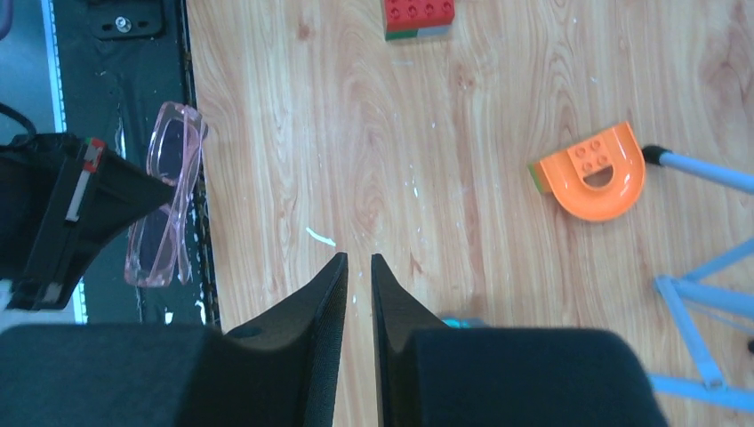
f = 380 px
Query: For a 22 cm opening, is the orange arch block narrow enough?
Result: yes
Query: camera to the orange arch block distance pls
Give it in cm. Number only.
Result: 37
